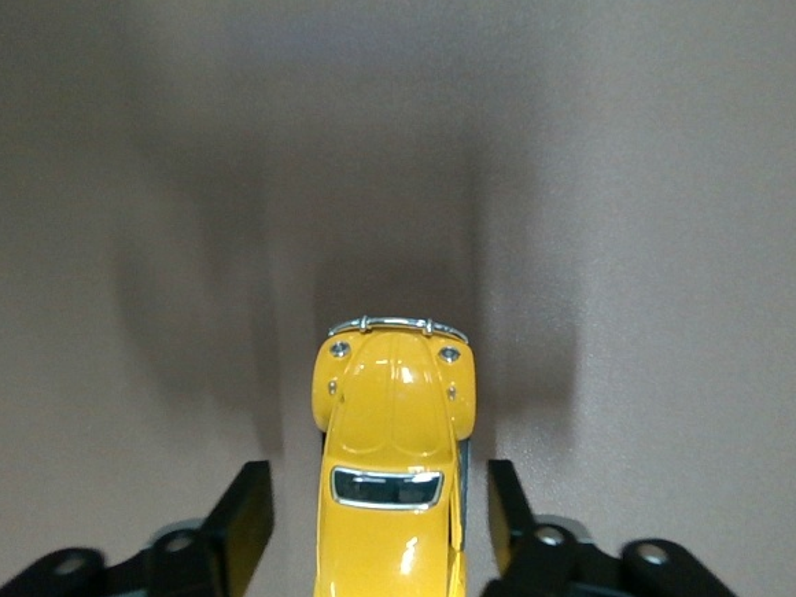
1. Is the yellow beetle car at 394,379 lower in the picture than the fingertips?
no
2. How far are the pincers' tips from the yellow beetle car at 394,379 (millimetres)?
around 48 mm
